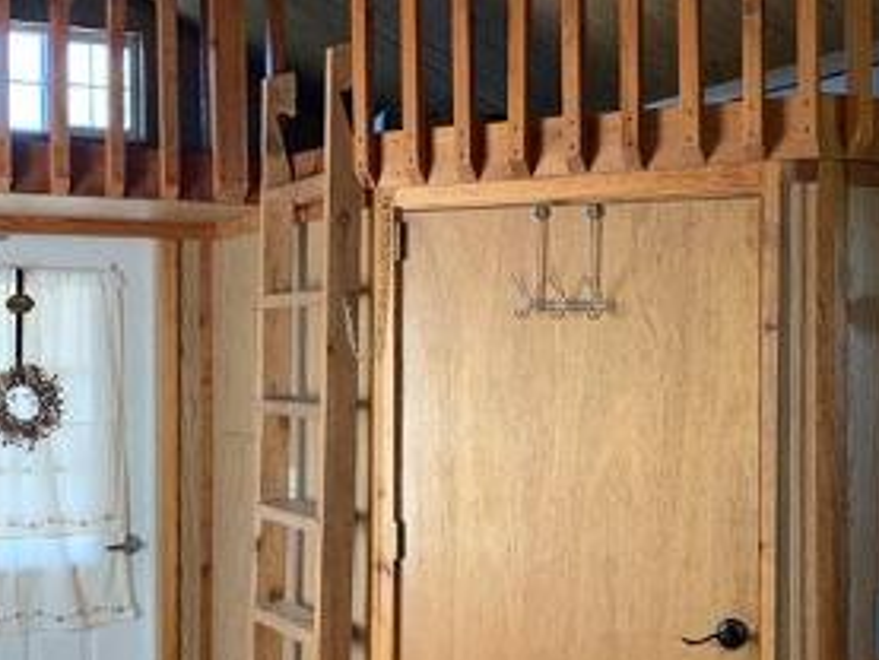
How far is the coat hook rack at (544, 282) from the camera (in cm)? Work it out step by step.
Endpoints: (550, 205), (550, 318)
True size ~ 26.9 cm
Size in pixels = 318 - 205 = 113 px
Focal length ~ 1420 px
Distance from the camera = focal length * true size / size in pixels = 1420 * 26.9 / 113 = 338.0 cm
